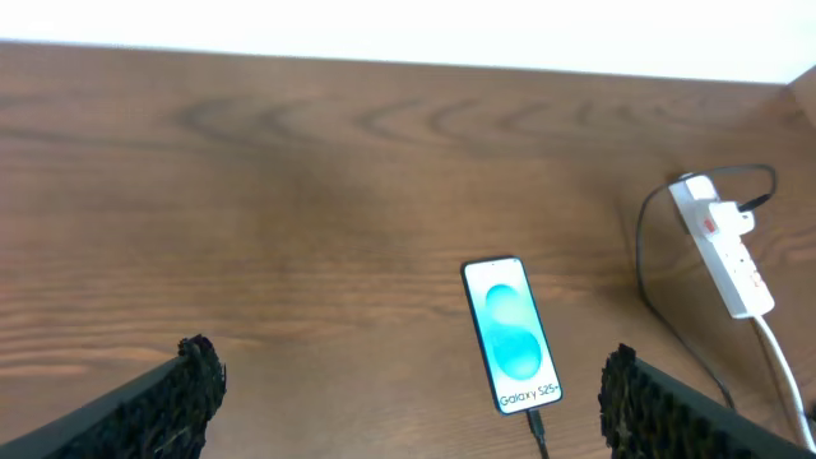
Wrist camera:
Q1. I'm trying to tell which is farther from the camera, the phone at (x=519, y=365) or the white adapter at (x=718, y=223). Tell me briefly.
A1. That's the white adapter.

Q2. How long is the phone at (x=519, y=365)? Roughly is fine. Tell me briefly.
A2. close to 16 cm

Q3. Judging from the image, how far is the white adapter at (x=718, y=223) from the phone at (x=519, y=365)? Roughly is fine. Tell me briefly.
A3. Roughly 34 cm.

